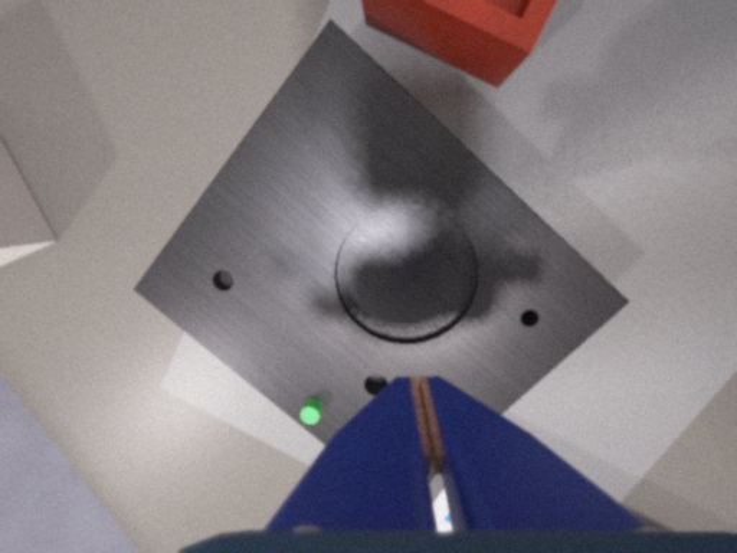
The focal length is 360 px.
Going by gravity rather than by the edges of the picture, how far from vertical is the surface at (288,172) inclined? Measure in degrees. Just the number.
90
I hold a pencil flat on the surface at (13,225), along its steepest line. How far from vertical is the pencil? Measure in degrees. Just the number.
0
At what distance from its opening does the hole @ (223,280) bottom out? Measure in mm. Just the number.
6
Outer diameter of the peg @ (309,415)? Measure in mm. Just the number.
7
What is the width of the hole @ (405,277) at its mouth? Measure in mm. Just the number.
54
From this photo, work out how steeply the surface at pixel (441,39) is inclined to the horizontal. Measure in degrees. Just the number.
90
